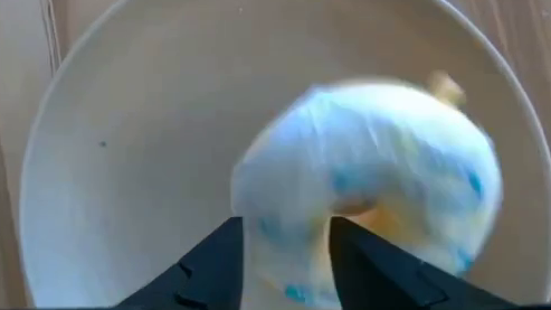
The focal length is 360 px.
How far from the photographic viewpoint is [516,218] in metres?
0.138

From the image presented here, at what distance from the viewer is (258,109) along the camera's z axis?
154 millimetres

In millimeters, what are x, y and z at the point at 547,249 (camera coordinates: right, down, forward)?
(99, 35, 136)

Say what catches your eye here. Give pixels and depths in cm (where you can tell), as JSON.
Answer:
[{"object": "white-iced ring donut", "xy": [374, 191]}, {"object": "round cream plate", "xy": [117, 134], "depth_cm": 15.4}]

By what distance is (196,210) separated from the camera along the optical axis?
15.6cm

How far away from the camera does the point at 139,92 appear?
15.1 centimetres

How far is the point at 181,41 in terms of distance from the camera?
5.90 inches

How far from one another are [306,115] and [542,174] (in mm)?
99

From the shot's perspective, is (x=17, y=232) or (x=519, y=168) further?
(x=17, y=232)

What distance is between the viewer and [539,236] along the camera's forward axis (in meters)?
0.137

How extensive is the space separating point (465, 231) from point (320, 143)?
1.87 inches

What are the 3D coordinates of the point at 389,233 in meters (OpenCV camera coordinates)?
(0.034, 0.023, 0.109)

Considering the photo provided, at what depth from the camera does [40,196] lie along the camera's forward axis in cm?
14.7

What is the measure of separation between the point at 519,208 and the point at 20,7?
243mm

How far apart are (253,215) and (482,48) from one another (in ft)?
0.359

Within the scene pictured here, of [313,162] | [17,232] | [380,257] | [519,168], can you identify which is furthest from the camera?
[17,232]

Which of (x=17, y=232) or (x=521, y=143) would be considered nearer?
(x=521, y=143)

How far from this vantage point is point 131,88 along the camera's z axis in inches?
5.93
